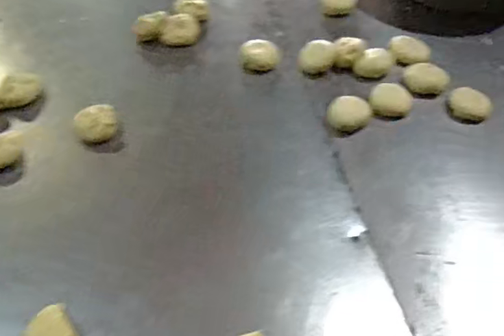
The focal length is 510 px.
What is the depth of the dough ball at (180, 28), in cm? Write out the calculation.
Edges: (160, 30), (201, 30)
Actual size ≈ 6.6 cm
Size in pixels = 201 - 160 = 41 px
Distance from the camera = focal length · actual size / size in pixels = 510 · 6.6 / 41 = 82.1 cm
